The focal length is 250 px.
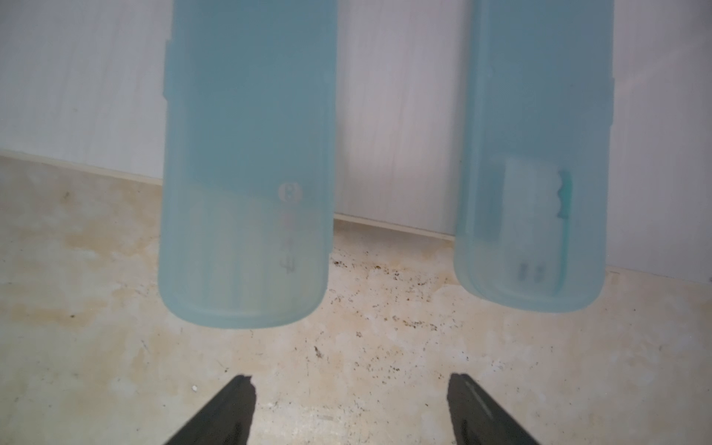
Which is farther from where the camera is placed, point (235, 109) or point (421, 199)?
point (421, 199)

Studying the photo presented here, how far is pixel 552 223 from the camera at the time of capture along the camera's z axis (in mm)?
129

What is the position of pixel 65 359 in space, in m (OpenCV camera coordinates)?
(-0.202, 0.081, 0.175)

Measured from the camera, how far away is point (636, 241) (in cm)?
14.9

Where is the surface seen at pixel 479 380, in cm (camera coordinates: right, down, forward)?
(10.3, 10.9, 20.1)

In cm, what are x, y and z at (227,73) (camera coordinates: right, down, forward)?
(-5.9, -7.1, 11.8)

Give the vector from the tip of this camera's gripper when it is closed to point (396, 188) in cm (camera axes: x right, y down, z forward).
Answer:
(2.4, -7.5, 4.2)

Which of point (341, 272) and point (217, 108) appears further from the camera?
point (341, 272)

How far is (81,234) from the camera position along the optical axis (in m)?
0.180

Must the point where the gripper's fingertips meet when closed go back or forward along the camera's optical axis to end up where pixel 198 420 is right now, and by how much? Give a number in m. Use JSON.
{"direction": "back", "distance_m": 0.025}

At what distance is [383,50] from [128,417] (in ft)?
0.924

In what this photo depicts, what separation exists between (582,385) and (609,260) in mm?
126

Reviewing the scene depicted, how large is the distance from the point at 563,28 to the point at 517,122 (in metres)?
0.057

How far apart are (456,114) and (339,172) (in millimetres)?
75

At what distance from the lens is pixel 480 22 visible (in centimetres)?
14.3

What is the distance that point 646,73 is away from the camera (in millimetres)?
156

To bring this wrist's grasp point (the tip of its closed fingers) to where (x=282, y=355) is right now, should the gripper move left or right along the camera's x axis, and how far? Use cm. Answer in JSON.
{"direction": "left", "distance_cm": 5.3}

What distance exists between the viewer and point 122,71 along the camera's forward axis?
5.01 inches

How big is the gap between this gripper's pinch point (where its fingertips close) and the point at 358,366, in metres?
0.107

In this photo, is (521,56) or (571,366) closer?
(521,56)

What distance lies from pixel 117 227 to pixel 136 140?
0.094m

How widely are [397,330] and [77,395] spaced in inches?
9.16

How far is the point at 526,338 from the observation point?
20.6 cm

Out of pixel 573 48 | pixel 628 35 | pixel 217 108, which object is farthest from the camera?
pixel 628 35

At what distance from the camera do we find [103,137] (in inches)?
4.91

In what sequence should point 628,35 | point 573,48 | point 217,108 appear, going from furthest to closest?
1. point 628,35
2. point 573,48
3. point 217,108

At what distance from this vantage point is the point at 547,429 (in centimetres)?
20.4
